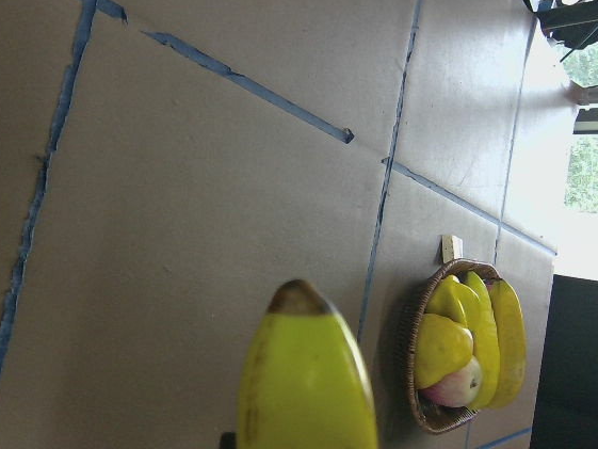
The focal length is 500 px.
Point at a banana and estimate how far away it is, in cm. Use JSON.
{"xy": [305, 398], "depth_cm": 11.0}
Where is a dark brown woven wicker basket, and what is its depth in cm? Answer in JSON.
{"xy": [435, 419], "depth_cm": 63.8}
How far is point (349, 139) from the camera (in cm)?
53.2
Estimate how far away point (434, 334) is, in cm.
57.8
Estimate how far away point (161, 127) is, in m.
0.364
